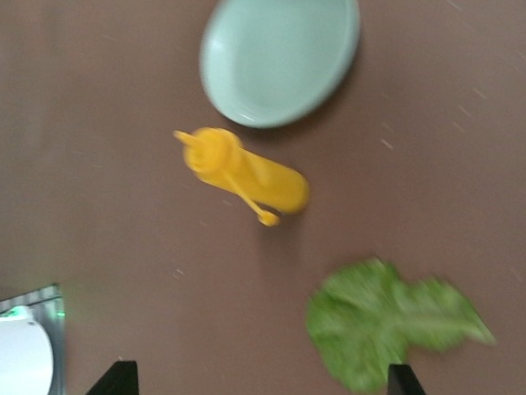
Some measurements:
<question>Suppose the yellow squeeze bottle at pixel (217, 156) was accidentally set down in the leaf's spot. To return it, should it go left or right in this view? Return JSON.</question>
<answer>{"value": "left"}</answer>
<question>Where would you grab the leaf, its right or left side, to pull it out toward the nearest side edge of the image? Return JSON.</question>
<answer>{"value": "right"}</answer>
